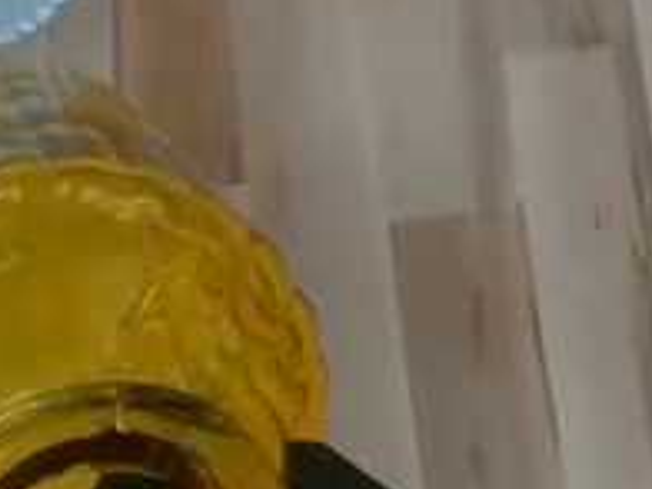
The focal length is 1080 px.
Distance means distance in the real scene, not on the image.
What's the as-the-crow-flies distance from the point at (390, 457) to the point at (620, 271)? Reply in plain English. The point at (390, 457) and the point at (620, 271) are 0.095 m apart.
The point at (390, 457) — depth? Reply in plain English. The camera's distance to the point at (390, 457) comes out to 0.352 m.
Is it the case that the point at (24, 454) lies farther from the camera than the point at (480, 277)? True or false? false
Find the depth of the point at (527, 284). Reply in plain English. The camera is separated from the point at (527, 284) by 0.363 m.
